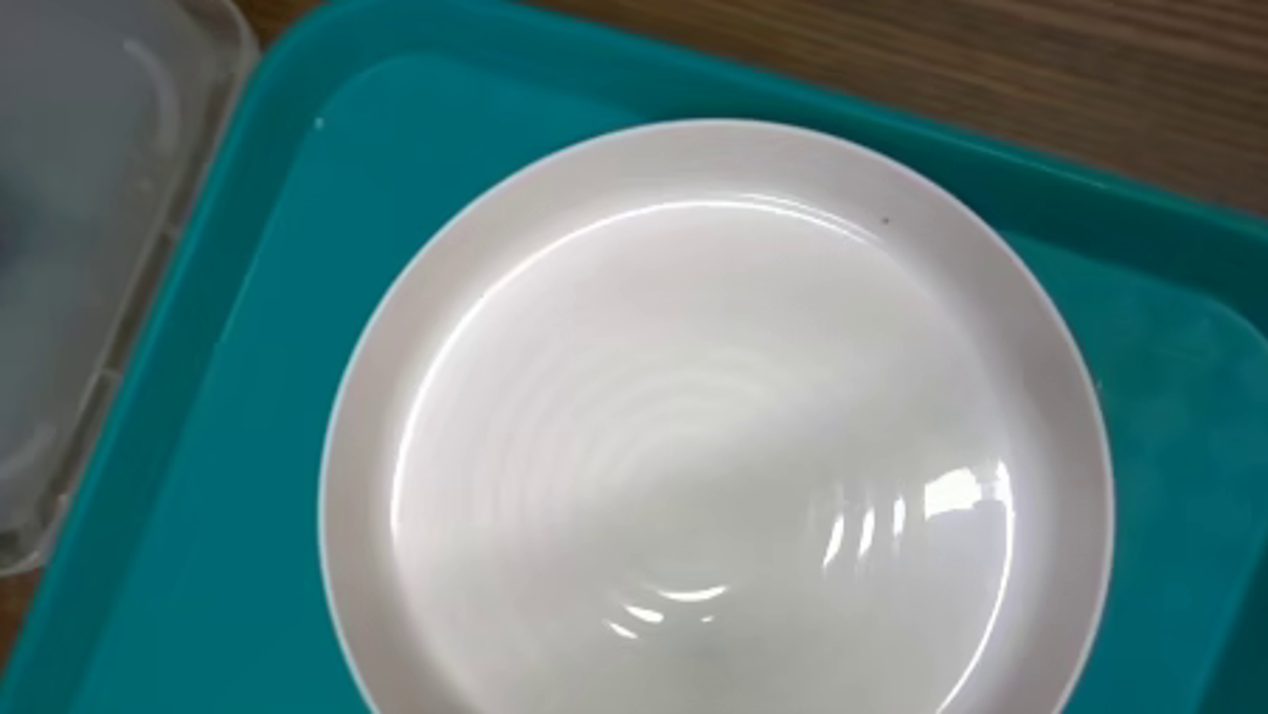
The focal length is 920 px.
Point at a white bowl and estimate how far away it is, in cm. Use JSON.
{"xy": [721, 459], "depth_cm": 23.7}
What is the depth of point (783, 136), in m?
0.228
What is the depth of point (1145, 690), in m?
0.215
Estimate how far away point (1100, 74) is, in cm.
23.2
